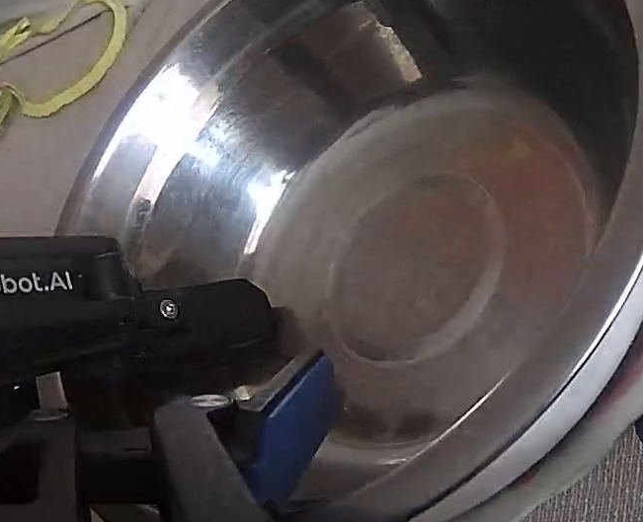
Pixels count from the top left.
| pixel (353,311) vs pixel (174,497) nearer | Pixel (174,497). |
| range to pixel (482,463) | 9.8 centimetres. |
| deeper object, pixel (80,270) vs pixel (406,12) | Pixel (406,12). |
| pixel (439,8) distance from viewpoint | 17.2 centimetres. |
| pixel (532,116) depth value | 16.2 centimetres. |
